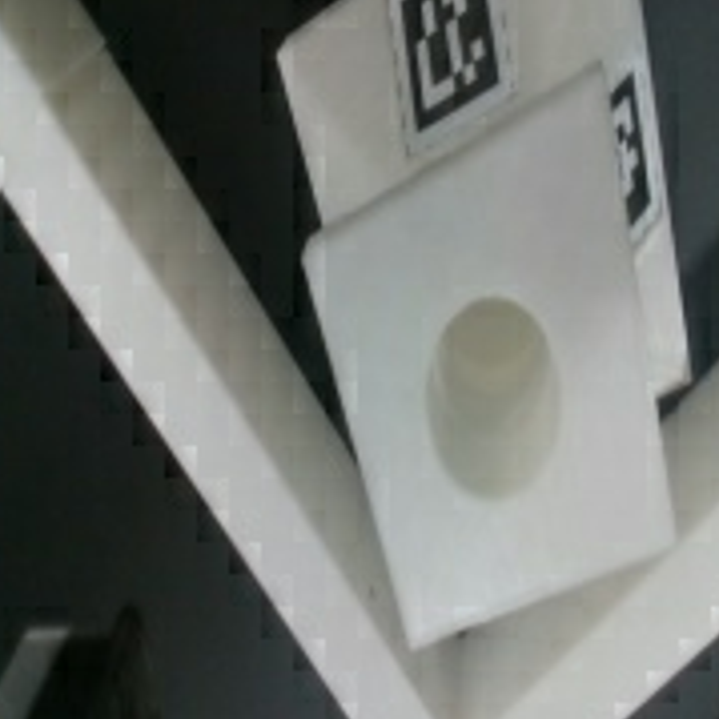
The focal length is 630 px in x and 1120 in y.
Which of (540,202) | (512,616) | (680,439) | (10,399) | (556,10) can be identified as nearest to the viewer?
(540,202)

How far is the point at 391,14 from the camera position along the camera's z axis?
0.153 meters

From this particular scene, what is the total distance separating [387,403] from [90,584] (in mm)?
160

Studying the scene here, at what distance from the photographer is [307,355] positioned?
196 millimetres

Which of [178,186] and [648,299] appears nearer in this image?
[648,299]

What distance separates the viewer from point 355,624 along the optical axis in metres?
0.183

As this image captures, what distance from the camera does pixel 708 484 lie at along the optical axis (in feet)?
0.519

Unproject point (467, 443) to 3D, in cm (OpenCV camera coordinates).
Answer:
(2.3, 1.0, 13.2)

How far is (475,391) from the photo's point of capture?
0.466 feet

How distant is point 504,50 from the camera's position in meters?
0.143

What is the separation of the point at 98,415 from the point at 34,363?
22mm

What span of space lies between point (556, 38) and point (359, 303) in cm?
6.4

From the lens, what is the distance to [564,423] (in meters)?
0.117

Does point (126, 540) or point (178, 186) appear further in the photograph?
point (126, 540)

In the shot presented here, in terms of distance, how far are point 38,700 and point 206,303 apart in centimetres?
10.8

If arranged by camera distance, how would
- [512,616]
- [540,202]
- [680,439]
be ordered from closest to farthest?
[540,202] < [680,439] < [512,616]

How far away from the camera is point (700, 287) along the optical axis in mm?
171

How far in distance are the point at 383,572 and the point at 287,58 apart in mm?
89

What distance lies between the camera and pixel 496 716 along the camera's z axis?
0.185 meters

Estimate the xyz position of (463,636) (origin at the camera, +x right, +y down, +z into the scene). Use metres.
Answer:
(0.035, 0.052, 0.210)

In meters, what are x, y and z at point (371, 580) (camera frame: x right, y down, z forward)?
(0.004, 0.037, 0.187)

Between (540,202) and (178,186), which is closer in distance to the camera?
(540,202)

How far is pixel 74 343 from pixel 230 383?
0.227 feet
